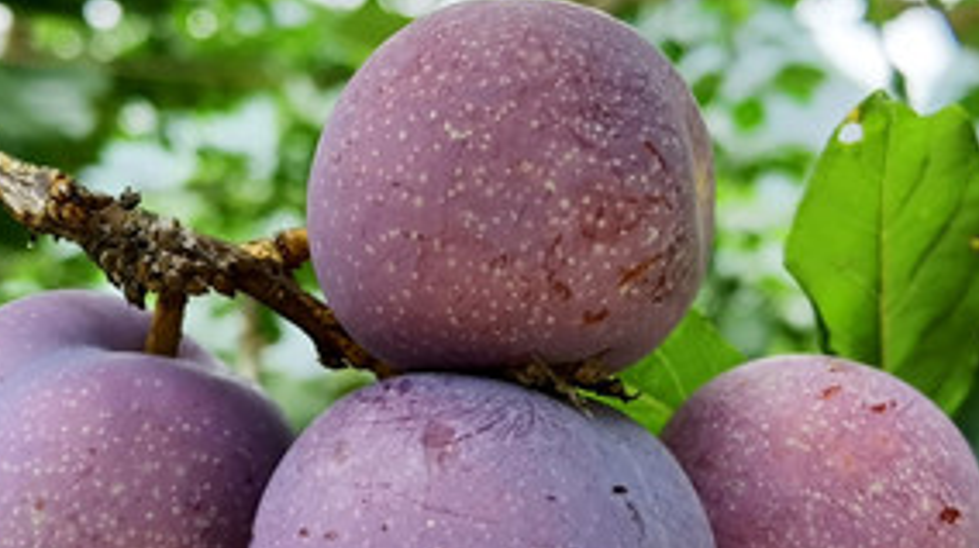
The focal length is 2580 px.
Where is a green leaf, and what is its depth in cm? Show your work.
Location: (904, 246)
Edge pixels: (887, 98), (939, 404)
Apparent size = √((939 - 887)² + (404 - 98)²) = 310 px
Real size ≈ 4.1 cm
Distance = focal length × real size / apparent size = 2580 × 4.1 / 310 = 34.1 cm
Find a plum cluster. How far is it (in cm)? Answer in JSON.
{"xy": [456, 473], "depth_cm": 26.6}
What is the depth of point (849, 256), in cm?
33.9
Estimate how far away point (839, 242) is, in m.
0.339
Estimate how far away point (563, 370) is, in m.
0.287
